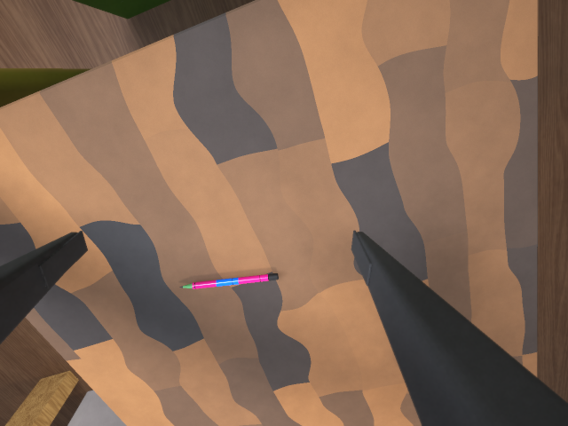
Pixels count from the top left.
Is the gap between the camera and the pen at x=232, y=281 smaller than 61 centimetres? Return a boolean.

True

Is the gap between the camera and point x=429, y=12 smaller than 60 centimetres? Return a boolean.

True

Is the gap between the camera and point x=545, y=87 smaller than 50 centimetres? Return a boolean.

False

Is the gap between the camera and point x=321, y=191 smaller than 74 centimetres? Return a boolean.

True

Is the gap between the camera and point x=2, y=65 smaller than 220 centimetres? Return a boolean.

True

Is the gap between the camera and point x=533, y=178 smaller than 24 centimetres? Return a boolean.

False

